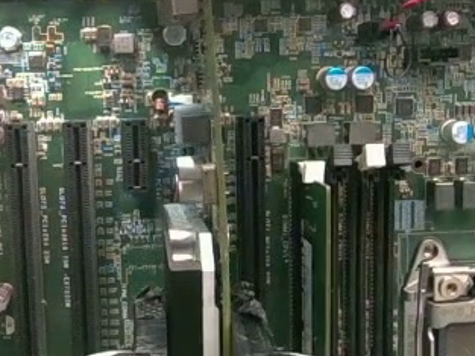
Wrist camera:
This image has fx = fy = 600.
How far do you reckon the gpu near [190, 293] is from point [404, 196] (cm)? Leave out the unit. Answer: 13.4
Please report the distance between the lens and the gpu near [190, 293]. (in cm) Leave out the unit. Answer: 11.7
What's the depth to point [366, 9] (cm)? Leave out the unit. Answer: 21.5
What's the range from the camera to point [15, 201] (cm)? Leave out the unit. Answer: 20.7
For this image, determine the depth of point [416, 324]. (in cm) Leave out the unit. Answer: 22.0
